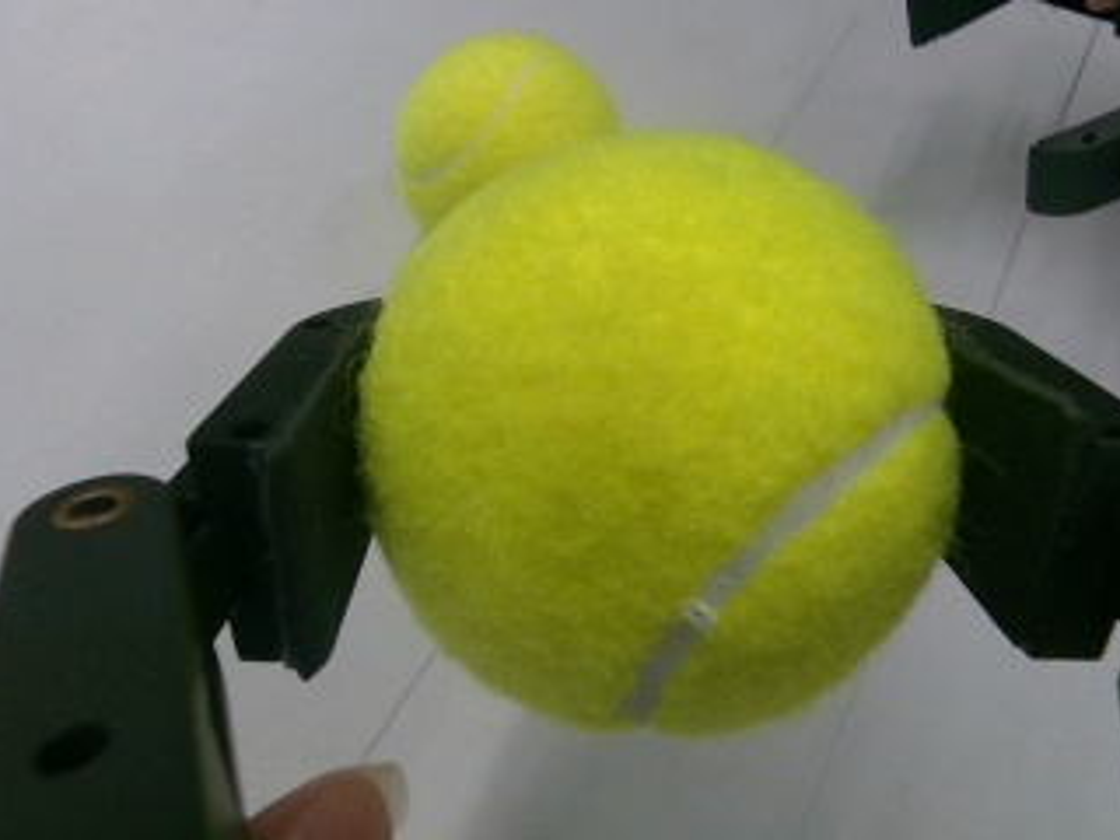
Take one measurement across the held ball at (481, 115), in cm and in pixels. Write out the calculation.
Physical size ≈ 5.6 cm
Edges: (398, 159), (581, 64)
Size in pixels = √((581 − 398)² + (159 − 64)²) = 206 px
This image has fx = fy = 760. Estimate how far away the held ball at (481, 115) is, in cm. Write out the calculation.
Depth = focal length × physical size / size in pixels = 760 × 5.6 / 206 = 20.7 cm
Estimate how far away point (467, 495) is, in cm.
7.8
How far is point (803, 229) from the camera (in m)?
0.08
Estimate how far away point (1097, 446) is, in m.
0.07
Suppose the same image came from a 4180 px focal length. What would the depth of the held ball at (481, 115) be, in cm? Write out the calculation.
Depth = focal length × physical size / size in pixels = 4180 × 5.6 / 206 = 113.6 cm
